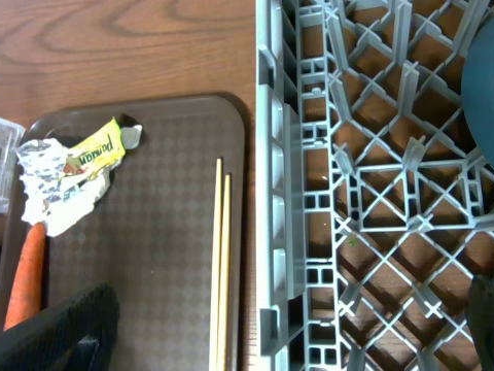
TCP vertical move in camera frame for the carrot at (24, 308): down
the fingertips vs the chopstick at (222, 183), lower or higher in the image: lower
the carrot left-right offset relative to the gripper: left: 0.296 meters
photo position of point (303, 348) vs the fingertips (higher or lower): lower
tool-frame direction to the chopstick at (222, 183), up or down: down
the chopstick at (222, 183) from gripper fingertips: 0.267 meters
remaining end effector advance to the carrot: 0.195 meters
